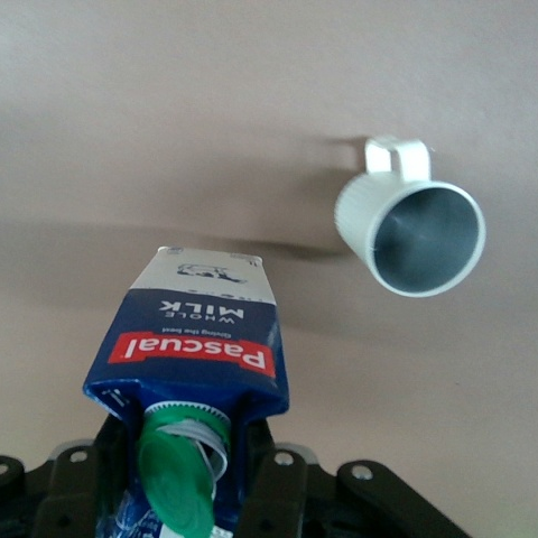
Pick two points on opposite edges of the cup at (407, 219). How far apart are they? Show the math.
Physical size: about 11.2 cm
Edges: (365, 173), (461, 279)
Apparent size = sqrt((461 - 365)^2 + (279 - 173)^2) = 143 px
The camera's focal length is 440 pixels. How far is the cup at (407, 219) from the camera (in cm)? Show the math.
Depth = focal length * physical size / apparent size = 440 * 11.2 / 143 = 34.5 cm
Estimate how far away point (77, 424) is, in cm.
46.7
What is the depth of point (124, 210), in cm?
38.5
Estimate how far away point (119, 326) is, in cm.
16.1
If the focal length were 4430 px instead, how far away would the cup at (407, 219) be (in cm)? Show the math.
Depth = focal length * physical size / apparent size = 4430 * 11.2 / 143 = 347.0 cm
